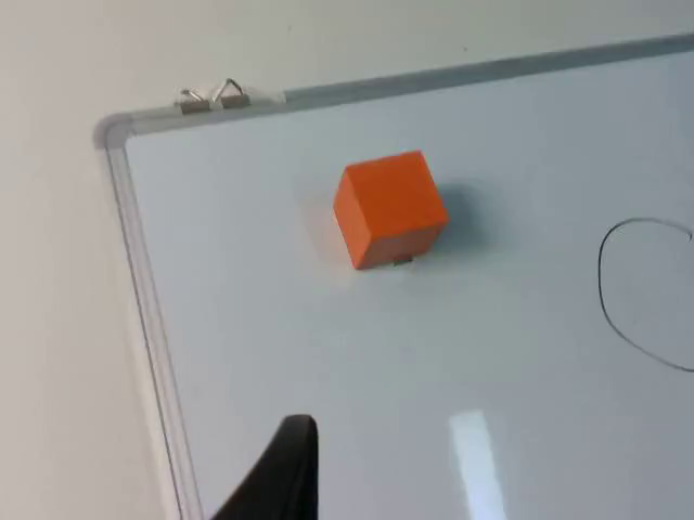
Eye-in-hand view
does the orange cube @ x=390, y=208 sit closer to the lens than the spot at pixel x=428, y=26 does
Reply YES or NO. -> YES
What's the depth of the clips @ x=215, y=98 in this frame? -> 46.5 cm
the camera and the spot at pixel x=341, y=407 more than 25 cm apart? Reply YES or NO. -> YES
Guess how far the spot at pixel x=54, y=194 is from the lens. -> 41.3 cm
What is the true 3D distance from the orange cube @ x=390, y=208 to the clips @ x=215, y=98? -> 16.4 cm
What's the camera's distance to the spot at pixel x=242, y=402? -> 37.7 cm
